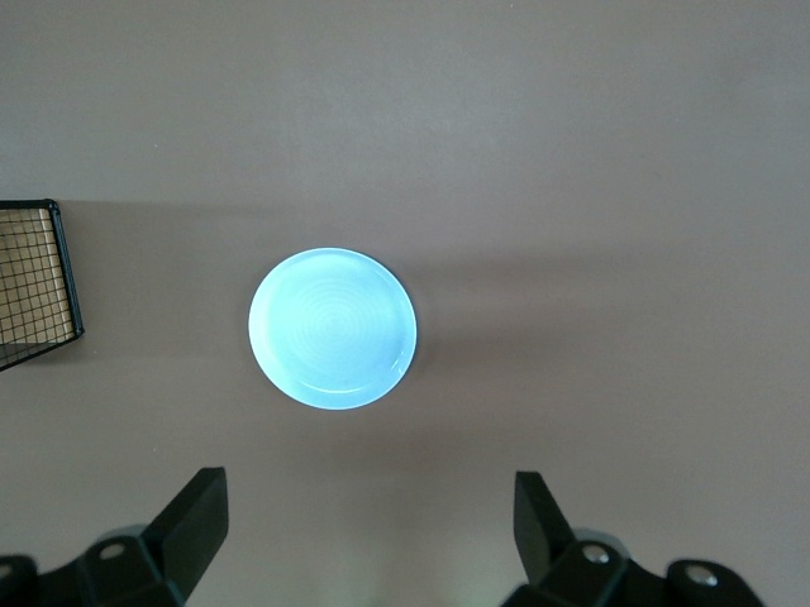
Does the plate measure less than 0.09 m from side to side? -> no
